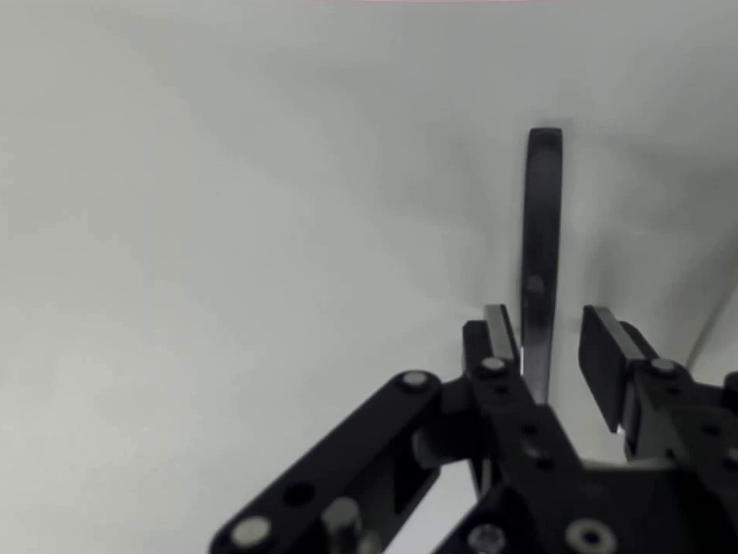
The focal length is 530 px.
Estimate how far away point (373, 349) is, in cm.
18.2
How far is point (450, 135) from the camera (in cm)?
16.2
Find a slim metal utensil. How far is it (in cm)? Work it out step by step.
Location: (543, 208)
Opposite edges: (520, 264), (558, 266)
Size in pixels = √((558 - 520)² + (266 - 264)²) = 38 px
Physical size ≈ 1.2 cm
Depth = focal length · physical size / size in pixels = 530 · 1.2 / 38 = 16.7 cm
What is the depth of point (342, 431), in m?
0.102
